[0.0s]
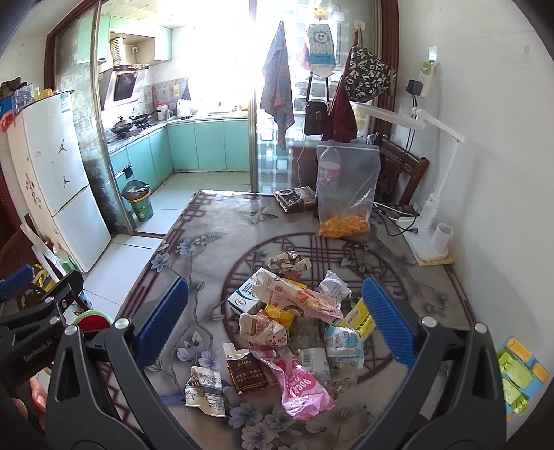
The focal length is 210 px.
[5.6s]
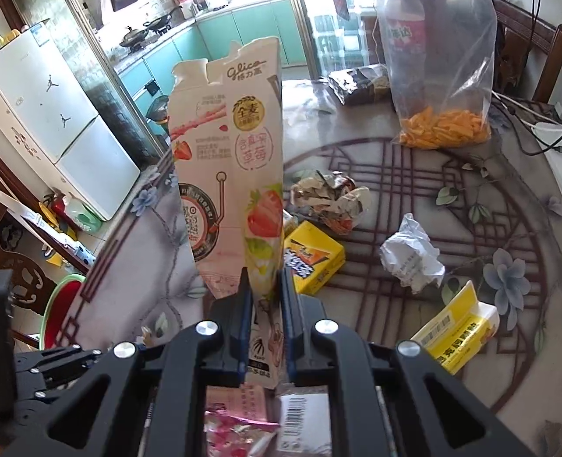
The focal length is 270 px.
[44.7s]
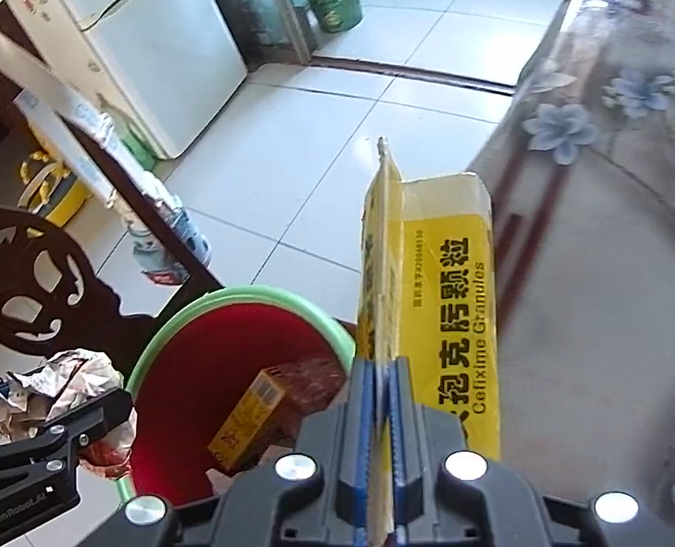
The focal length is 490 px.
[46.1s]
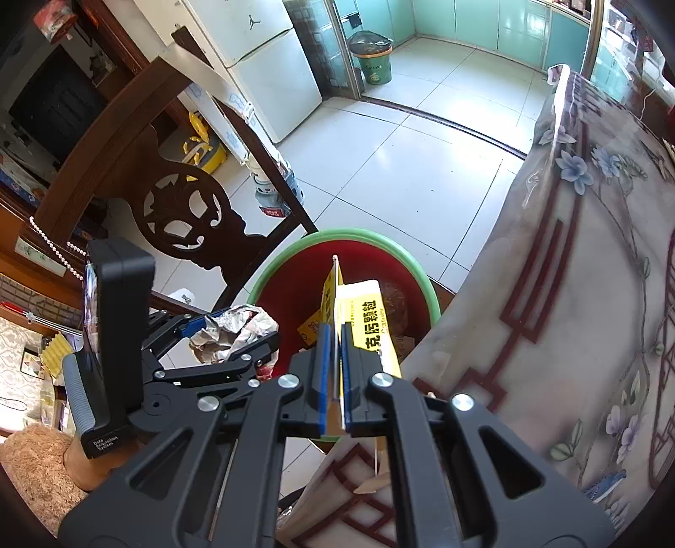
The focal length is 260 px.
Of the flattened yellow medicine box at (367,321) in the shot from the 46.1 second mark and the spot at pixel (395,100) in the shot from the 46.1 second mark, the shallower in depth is the flattened yellow medicine box at (367,321) in the shot from the 46.1 second mark.
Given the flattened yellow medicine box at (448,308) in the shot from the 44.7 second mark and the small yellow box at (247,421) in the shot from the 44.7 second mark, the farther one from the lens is the small yellow box.
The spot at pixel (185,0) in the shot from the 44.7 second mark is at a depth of 1392 mm.
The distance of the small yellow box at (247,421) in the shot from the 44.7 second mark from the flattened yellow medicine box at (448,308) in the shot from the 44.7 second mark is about 388 mm.
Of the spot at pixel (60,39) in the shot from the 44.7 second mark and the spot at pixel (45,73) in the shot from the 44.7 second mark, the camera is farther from the spot at pixel (60,39) in the shot from the 44.7 second mark.
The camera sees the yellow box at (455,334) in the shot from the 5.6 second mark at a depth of 192 mm.
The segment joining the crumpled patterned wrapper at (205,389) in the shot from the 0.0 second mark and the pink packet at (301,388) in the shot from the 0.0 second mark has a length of 143 mm.
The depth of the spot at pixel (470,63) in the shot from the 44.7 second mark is 1493 mm.
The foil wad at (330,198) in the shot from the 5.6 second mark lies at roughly 282 mm from the camera.
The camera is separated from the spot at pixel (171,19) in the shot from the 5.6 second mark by 1997 mm.
